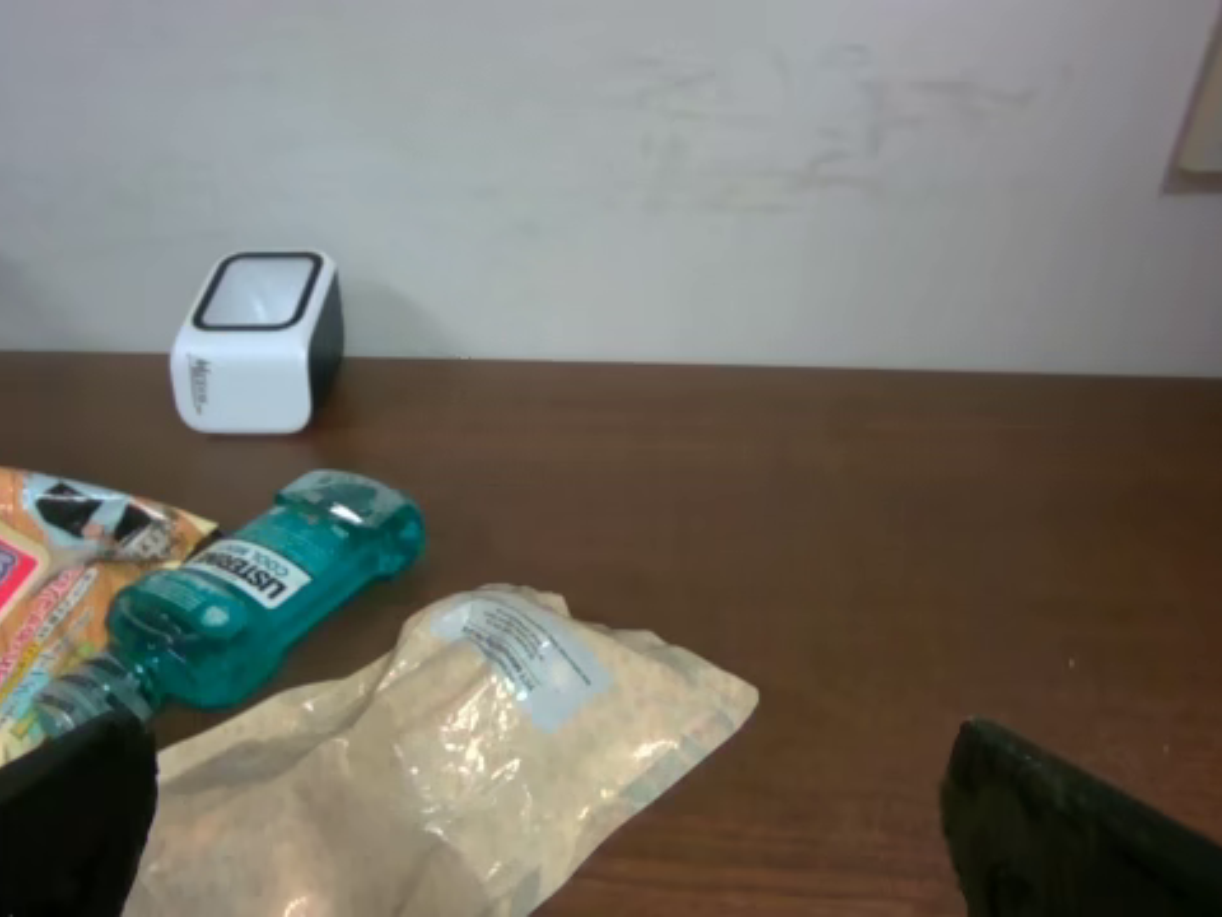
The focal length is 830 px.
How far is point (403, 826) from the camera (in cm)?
24.7
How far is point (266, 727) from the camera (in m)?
0.281
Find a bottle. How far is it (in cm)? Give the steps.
Position in the image: (210, 620)
Edges: (44, 732), (408, 502)
Span in the image = √((408 - 44)² + (732 - 502)²) = 431 px
Physical span ≈ 17.2 cm
Depth = focal length × physical span / span in the image = 830 × 17.2 / 431 = 33.1 cm
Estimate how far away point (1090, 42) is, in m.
0.485
